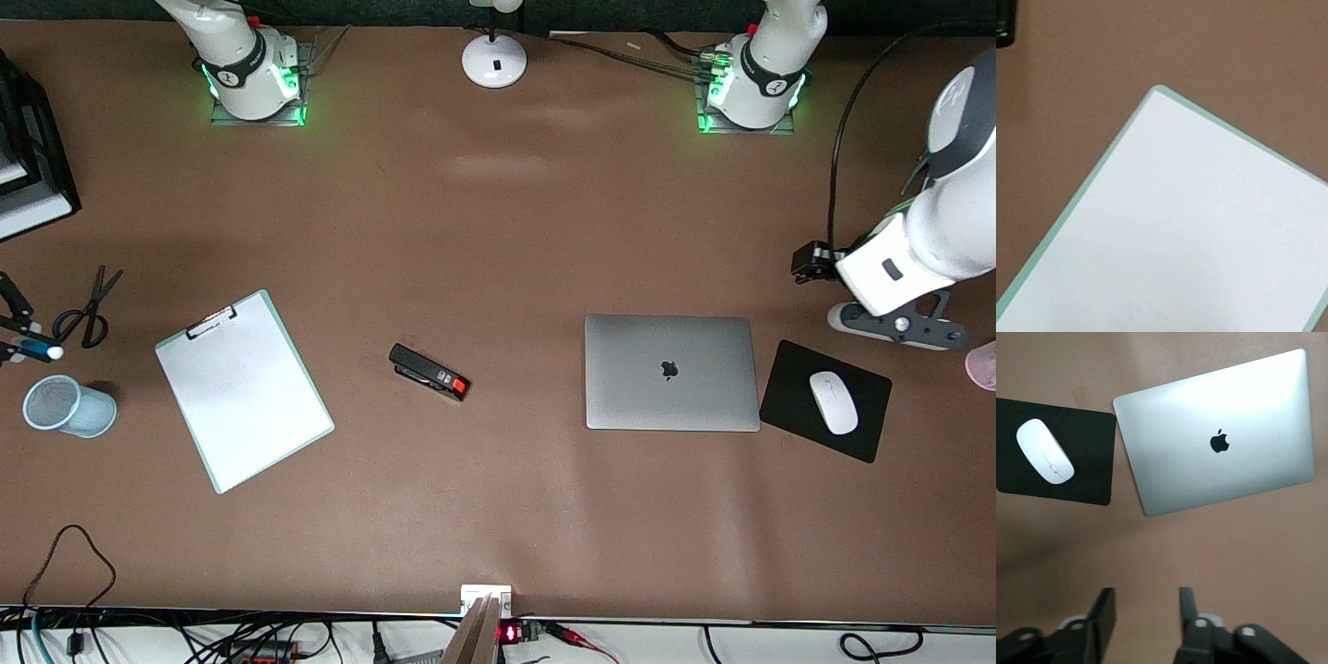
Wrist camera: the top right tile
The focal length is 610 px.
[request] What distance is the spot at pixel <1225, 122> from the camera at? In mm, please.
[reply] Looks like 515 millimetres.
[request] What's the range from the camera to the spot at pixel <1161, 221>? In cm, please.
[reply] The depth is 49.9 centimetres.
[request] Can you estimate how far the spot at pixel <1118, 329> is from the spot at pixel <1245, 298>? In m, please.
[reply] My estimate is 0.103 metres.
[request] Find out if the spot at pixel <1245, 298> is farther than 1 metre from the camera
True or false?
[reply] False
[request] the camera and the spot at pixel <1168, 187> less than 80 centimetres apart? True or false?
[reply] True
